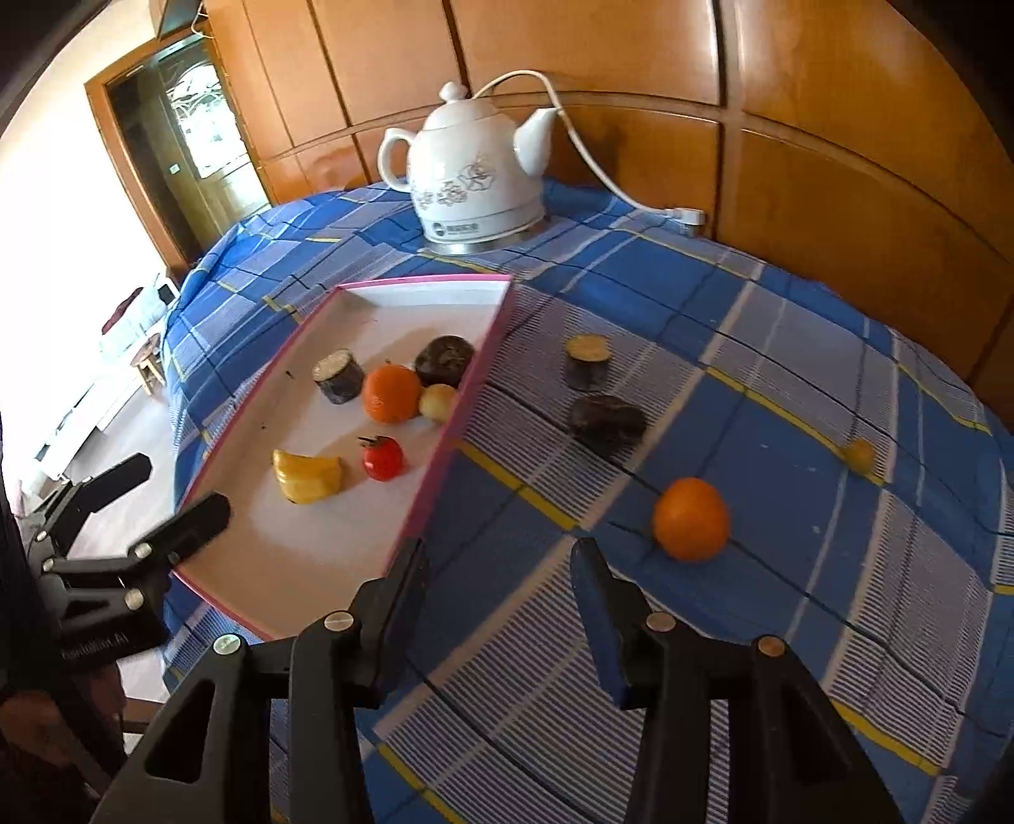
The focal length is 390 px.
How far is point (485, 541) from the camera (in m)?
0.204
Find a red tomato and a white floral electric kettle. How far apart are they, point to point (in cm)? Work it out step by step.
Red tomato: at (382, 458), depth ≈ 21.7 cm
White floral electric kettle: at (473, 181), depth ≈ 32.6 cm
Offset across the image ≈ 27.3 cm
Depth offset = 32.6 - 21.7 = 10.9 cm
Distance = √(offset across the image² + depth offset²) = √(27.3² + 10.9²) = 29.4 cm
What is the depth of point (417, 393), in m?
0.239
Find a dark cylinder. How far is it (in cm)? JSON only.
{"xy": [588, 362], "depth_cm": 23.7}
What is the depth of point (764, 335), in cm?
26.2
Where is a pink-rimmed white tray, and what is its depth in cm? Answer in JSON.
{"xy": [444, 438], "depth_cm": 21.2}
